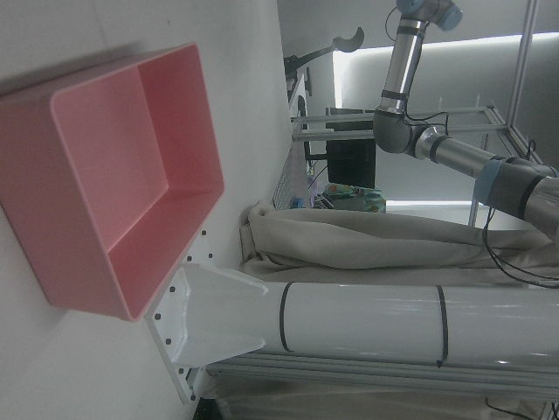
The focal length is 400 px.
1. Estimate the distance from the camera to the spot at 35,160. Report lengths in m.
0.341m
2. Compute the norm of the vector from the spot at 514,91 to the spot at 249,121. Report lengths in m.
1.095m
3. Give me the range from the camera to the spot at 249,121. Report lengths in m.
1.188m
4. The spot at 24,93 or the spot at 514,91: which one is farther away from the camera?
the spot at 514,91
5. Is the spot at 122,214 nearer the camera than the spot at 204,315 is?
yes
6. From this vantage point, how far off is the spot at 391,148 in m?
1.322m
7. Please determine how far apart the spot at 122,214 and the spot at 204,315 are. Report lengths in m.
0.252m
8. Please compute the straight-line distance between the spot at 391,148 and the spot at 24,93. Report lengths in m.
1.131m
